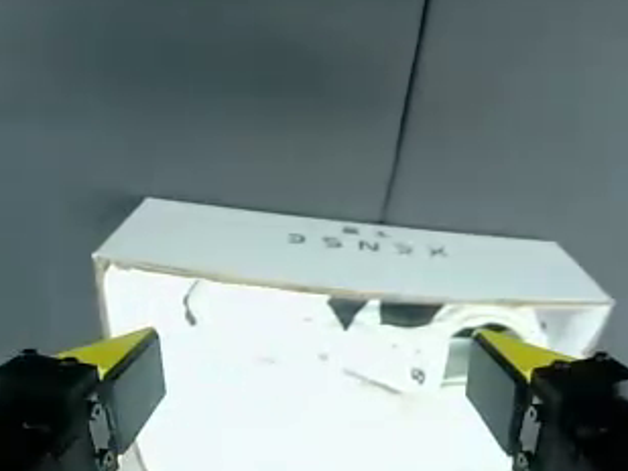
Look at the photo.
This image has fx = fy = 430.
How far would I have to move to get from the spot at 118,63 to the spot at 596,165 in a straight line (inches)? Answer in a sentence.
In the real scene, the spot at 118,63 and the spot at 596,165 are separated by 16.6 inches, point to point.
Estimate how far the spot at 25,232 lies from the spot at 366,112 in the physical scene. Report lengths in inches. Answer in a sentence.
The Euclidean distance from the spot at 366,112 to the spot at 25,232 measures 13.7 inches.
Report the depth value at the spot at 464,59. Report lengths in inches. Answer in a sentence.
The spot at 464,59 has a depth from the camera of 11.5 inches.
